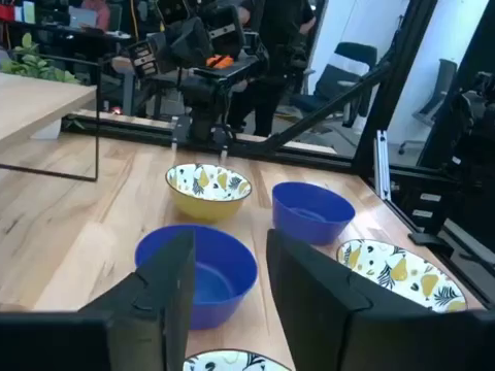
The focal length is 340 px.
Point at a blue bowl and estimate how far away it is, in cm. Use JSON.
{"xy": [319, 206], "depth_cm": 54.5}
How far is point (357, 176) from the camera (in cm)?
76.8
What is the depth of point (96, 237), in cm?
41.9
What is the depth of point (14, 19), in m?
3.493
